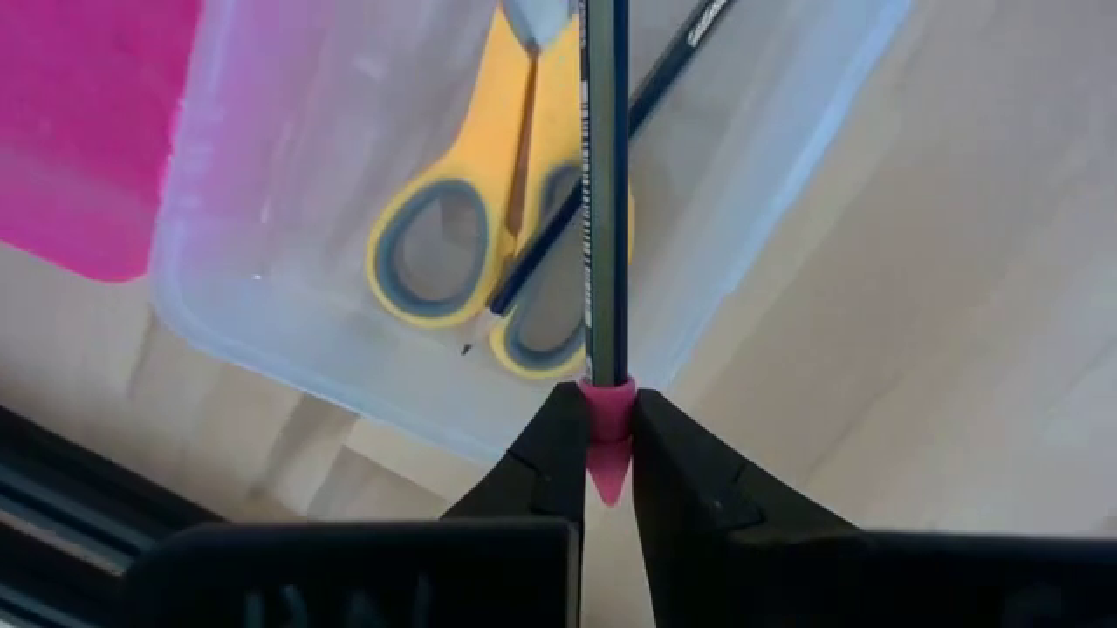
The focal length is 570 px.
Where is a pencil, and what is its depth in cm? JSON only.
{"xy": [692, 34], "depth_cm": 14.9}
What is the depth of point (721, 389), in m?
0.186
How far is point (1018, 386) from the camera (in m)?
0.178
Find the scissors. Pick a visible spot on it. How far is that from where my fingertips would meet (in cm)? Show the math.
Where the fingertips would meet: at (615, 418), depth ≈ 11.0 cm
Scissors: at (498, 175), depth ≈ 15.6 cm
Forward = object depth − fingertip depth = 15.6 − 11.0 = 4.6 cm
Right of the fingertips ≈ -2.8 cm
Down from the fingertips ≈ -5.9 cm
Distance = √(forward² + right² + down²) = √(4.6² + (-2.8)² + (-5.9)²) = 8.0 cm
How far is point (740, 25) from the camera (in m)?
0.150
